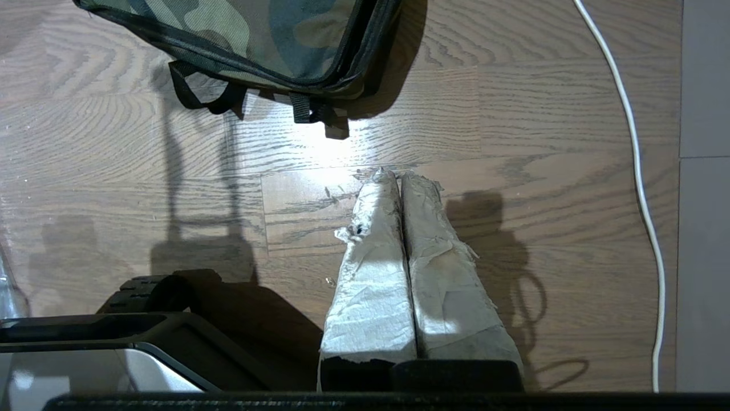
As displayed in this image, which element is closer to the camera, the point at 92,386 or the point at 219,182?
the point at 92,386

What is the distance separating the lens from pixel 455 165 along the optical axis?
1.736 feet

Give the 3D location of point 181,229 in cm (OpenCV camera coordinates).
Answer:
(-28.4, 3.5, 56.5)

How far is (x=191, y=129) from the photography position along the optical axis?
547mm

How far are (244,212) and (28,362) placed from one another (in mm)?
290

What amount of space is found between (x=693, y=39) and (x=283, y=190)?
0.586m

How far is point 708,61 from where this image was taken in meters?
0.457

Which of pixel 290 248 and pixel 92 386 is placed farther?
pixel 290 248

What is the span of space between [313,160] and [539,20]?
0.370 meters

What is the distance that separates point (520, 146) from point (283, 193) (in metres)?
0.349

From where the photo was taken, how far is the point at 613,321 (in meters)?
0.544

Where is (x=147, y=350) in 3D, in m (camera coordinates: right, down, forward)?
(-0.188, 0.124, 0.317)

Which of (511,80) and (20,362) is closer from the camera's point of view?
(20,362)

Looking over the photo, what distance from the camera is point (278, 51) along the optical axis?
37.0 centimetres

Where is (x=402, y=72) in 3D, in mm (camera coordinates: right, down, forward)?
(52, -190, 520)

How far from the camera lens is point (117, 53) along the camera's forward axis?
0.543 meters

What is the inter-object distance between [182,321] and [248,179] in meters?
0.239

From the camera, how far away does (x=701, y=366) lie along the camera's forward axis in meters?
0.506

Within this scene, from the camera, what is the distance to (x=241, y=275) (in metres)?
0.565

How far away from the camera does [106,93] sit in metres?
0.550

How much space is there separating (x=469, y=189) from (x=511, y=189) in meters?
0.061
